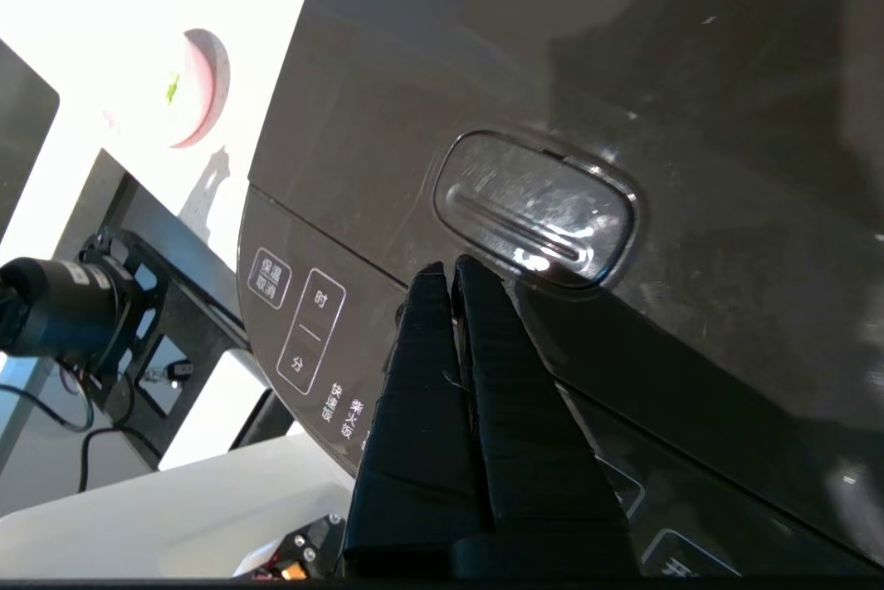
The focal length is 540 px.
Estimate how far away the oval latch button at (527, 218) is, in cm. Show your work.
True span ~ 3.0 cm
Opposite edges: (506, 261), (557, 158)
Span in the image = sqrt((557 - 506)**2 + (261 - 158)**2) = 115 px
Distance from the camera = focal length * true span / span in the image = 540 * 3.0 / 115 = 14.1 cm
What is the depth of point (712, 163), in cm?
11.9
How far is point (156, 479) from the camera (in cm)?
26.5
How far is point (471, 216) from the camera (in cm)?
15.8
